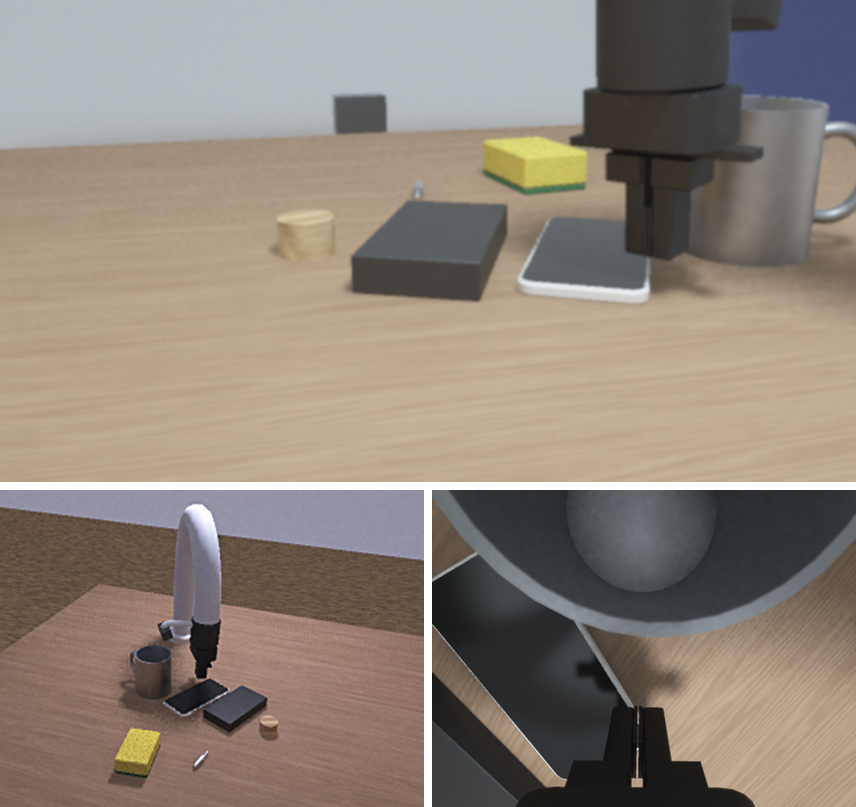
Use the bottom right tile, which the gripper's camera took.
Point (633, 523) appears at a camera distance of 12.5cm.
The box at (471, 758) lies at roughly 14.1cm from the camera.
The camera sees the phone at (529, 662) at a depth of 14.1cm.
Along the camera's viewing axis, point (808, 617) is 15.0cm out.
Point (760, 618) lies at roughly 14.8cm from the camera.
